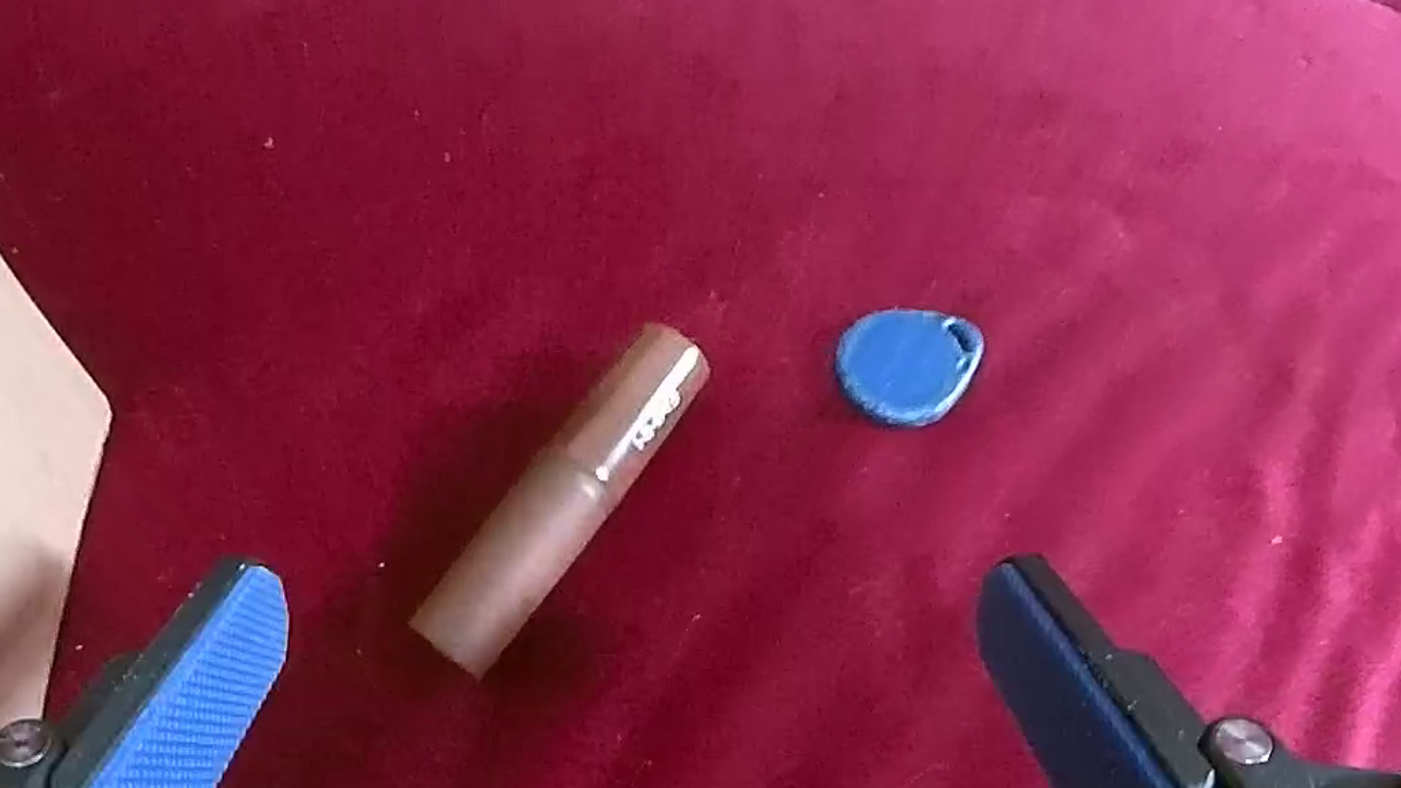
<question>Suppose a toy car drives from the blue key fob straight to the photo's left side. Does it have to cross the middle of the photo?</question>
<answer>Yes</answer>
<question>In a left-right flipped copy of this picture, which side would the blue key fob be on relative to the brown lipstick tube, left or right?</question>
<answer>Left</answer>
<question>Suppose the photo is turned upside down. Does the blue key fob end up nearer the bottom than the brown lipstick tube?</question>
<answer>Yes</answer>
